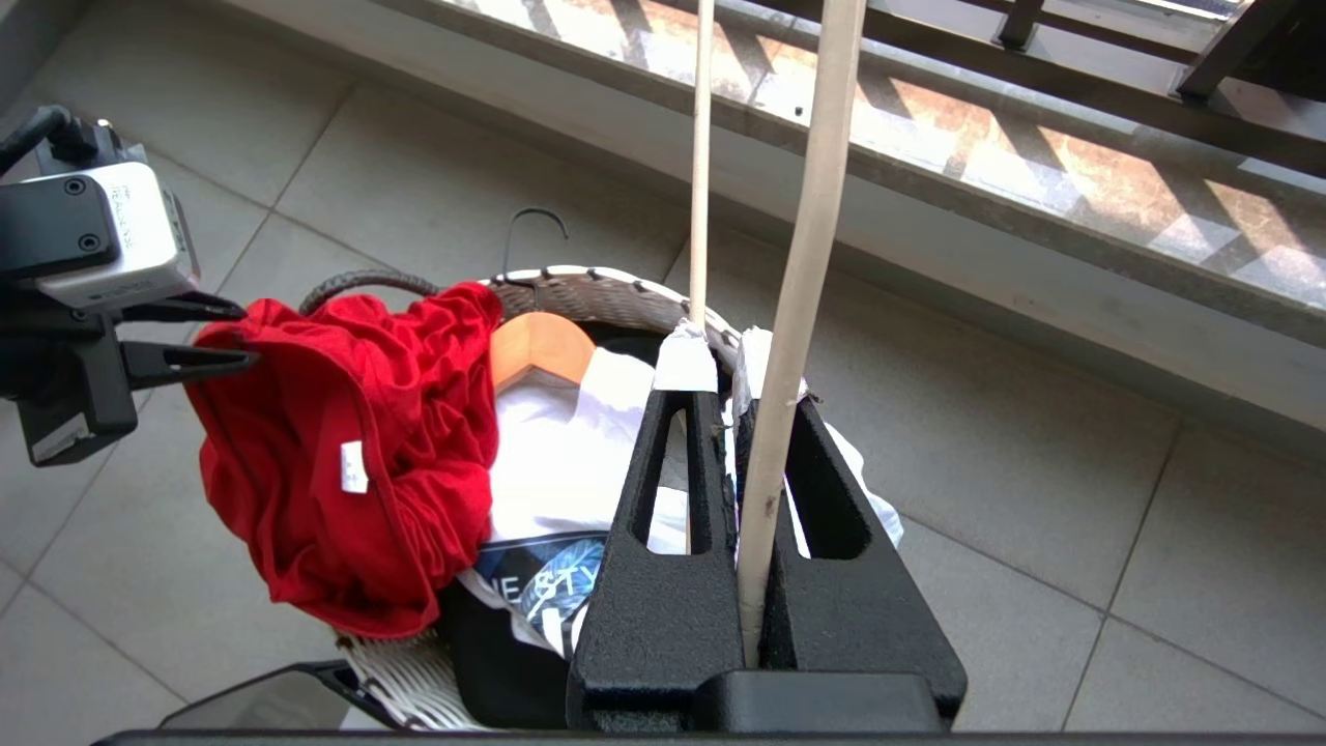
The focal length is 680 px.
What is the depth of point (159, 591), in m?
0.850
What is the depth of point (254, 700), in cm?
54.4
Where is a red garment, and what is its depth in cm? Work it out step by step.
Pixel: (370, 376)
Edges: (340, 298), (368, 635)
Size in the image = sqrt((368 - 340)^2 + (635 - 298)^2) = 338 px
Actual size ≈ 21.4 cm
Depth = focal length * actual size / size in the image = 680 * 21.4 / 338 = 43.1 cm
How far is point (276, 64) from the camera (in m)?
1.039
